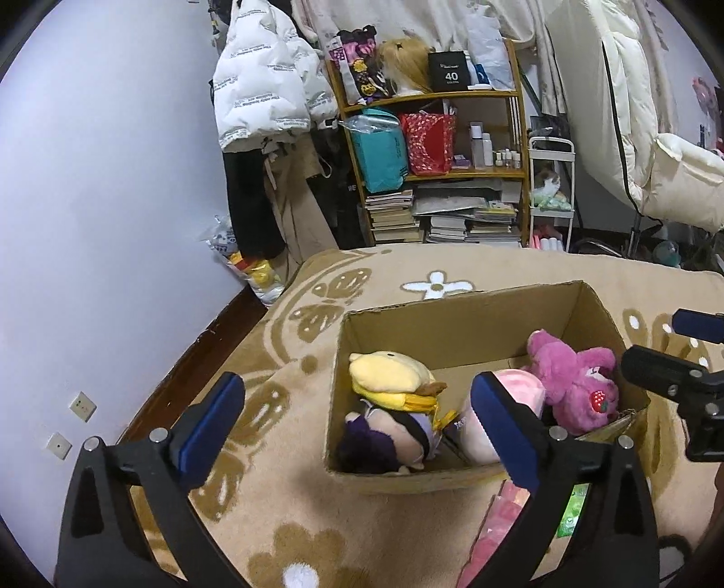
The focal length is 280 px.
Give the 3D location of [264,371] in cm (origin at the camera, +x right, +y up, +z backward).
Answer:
(-13.5, -11.1, -38.0)

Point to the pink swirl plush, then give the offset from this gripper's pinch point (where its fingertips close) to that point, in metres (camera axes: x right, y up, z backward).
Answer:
(521, 388), offset (0.133, -0.041, -0.059)

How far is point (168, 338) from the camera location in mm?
943

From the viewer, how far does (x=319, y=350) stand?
371mm

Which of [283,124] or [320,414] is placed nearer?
[320,414]

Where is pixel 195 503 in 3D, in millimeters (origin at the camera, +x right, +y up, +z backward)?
(-193, -249, -220)

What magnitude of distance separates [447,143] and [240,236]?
877 millimetres

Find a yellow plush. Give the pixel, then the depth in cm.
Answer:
(389, 376), 20.5 cm

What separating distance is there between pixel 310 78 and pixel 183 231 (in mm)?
766

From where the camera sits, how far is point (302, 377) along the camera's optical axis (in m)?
0.340

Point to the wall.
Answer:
(90, 226)

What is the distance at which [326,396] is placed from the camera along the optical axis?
313mm

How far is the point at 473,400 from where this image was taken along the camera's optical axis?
104 millimetres

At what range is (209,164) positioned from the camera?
3.350 ft

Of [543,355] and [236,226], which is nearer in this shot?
[543,355]

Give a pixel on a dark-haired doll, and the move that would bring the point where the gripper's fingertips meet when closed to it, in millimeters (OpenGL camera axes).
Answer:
(375, 441), offset (14, -75, -59)

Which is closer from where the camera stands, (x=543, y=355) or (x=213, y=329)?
(x=543, y=355)

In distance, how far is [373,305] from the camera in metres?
0.425

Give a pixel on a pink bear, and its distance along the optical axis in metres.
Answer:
[575, 384], 0.160 metres

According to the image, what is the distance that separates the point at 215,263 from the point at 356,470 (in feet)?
3.887

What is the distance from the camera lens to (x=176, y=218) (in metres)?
0.925

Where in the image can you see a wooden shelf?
[483,173]

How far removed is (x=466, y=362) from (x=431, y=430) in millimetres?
105
